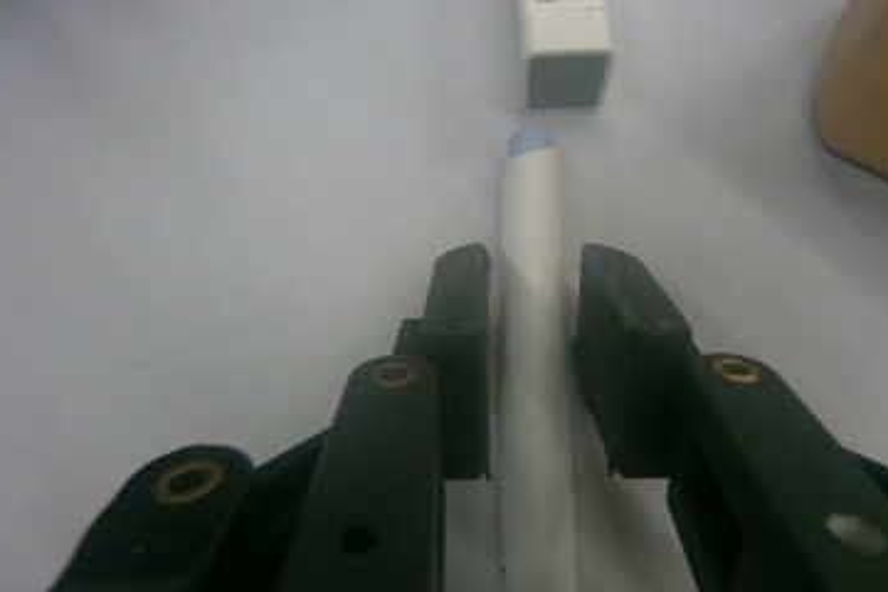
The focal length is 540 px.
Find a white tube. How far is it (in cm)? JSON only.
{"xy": [536, 497], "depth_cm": 8.1}
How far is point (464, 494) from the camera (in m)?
0.094
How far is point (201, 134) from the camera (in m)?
0.128
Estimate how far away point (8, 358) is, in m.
0.107
